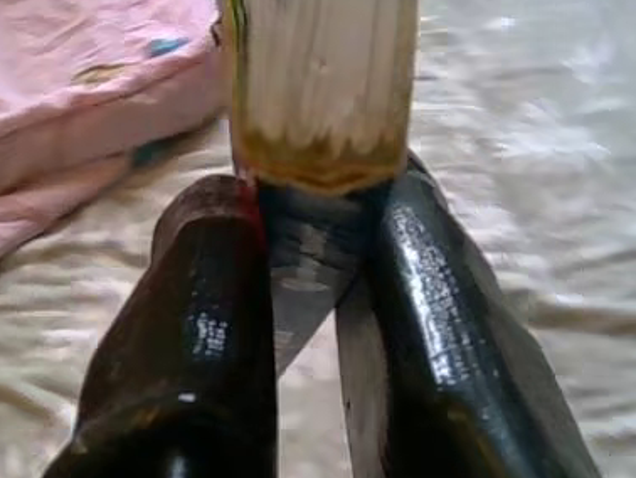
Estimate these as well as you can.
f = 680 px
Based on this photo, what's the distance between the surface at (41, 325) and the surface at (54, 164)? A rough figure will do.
Roughly 13 centimeters.

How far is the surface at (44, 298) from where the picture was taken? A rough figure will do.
Roughly 47 centimeters.

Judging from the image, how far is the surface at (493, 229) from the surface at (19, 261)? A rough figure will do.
Roughly 35 centimeters.

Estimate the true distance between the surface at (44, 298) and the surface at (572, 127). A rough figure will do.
Roughly 43 centimeters.

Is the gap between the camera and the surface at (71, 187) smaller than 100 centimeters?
Yes.

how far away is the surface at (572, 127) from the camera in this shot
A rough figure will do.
Roughly 55 centimeters.

